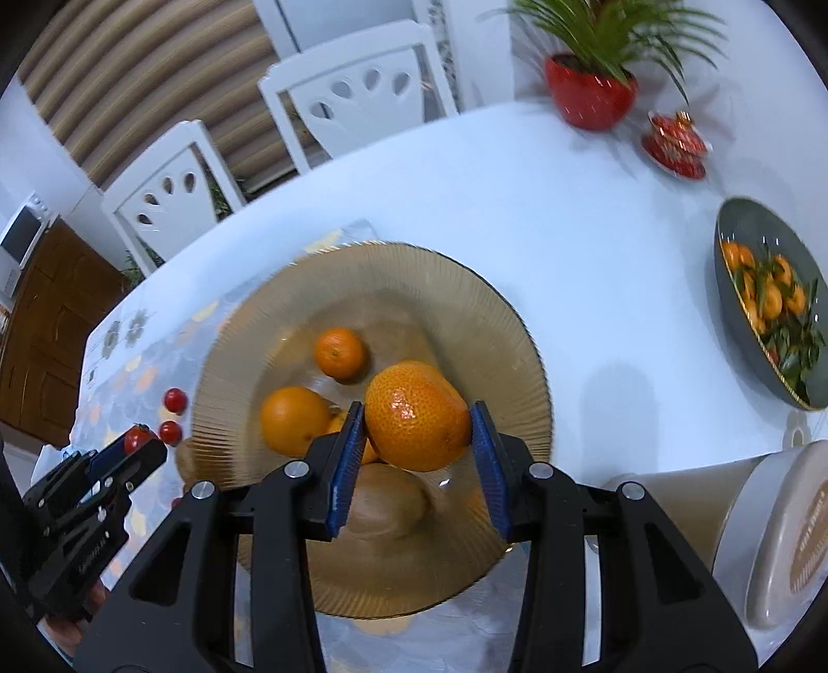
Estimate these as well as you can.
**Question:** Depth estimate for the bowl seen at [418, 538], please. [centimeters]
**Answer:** 19.8 cm

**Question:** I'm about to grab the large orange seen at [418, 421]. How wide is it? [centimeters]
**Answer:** 3.6 cm

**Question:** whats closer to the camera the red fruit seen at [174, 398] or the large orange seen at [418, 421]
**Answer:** The large orange

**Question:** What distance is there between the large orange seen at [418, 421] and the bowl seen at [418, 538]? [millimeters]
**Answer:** 150 mm

